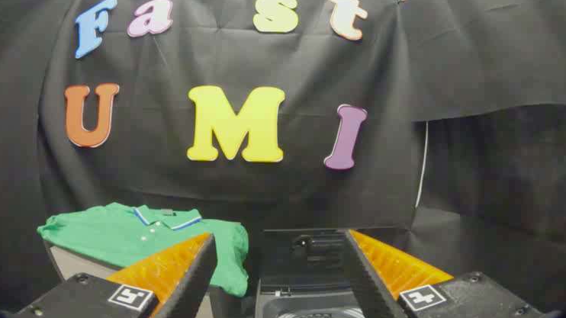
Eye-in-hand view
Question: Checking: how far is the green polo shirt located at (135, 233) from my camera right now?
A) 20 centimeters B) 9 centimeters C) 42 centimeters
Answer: C)

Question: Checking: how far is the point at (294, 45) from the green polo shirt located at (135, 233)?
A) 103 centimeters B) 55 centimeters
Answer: A)

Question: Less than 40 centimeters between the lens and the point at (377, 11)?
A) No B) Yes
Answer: A)

